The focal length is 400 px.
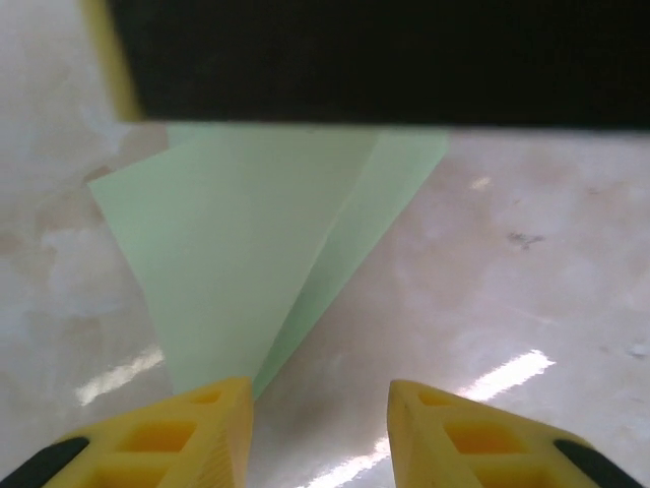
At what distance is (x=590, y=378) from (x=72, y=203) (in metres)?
0.183

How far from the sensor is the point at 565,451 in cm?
6.0

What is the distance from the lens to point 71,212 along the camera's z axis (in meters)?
0.127

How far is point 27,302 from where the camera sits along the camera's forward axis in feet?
0.407

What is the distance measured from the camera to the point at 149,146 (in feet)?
0.427

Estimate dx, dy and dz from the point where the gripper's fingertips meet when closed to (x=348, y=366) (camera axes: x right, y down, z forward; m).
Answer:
(0.009, 0.005, 0.037)

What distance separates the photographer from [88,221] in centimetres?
12.7

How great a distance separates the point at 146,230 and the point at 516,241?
0.409ft

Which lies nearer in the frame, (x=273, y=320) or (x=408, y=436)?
(x=408, y=436)

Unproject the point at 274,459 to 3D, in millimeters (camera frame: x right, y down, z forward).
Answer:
(-14, 68, 127)

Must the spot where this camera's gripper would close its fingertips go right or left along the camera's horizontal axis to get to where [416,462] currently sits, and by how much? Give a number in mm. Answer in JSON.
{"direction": "right", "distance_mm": 16}

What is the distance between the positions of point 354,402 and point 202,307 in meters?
0.058

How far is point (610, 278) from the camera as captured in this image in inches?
5.52

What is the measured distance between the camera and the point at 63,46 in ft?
0.425

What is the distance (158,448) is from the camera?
0.238ft

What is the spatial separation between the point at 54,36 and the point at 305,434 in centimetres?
15.4

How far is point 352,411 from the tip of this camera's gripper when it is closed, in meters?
0.042

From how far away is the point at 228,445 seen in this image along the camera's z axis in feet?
0.233

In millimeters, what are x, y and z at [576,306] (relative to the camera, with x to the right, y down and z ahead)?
(90, 21, 138)

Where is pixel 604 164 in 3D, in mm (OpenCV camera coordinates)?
(104, -30, 143)

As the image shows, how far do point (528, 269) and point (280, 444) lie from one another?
10.2 centimetres

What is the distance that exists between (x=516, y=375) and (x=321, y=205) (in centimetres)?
8.8

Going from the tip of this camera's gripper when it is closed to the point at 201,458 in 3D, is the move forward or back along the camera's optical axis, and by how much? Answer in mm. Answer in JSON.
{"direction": "back", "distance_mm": 35}

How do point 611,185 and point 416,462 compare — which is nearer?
point 416,462
